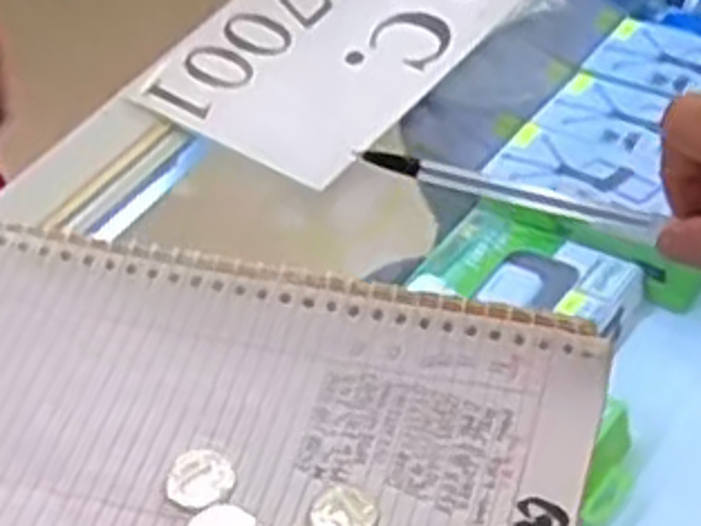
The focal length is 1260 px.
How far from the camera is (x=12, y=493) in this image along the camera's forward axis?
16.43 inches

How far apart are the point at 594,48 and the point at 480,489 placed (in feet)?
1.84

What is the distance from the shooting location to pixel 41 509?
0.41 metres

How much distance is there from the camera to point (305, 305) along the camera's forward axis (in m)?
0.45

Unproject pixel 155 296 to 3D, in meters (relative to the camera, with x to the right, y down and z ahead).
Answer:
(-0.069, 0.013, 0.459)

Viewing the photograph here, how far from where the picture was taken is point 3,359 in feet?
1.48

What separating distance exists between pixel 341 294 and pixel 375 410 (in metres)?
0.04

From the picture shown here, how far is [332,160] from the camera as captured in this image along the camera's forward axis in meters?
0.50

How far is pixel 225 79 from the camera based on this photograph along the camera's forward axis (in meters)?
0.55

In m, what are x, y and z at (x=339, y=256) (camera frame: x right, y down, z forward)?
(-0.007, -0.004, 0.827)

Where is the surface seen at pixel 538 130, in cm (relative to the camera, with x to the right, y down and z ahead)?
(12.4, -8.6, 83.7)

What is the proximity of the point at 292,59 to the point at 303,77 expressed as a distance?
0.01 metres

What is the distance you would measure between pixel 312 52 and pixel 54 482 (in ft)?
0.74

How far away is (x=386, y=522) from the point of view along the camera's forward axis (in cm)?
39.4

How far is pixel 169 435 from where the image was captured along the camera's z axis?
0.42 meters

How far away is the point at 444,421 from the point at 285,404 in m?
0.05

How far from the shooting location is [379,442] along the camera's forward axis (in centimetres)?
41.3
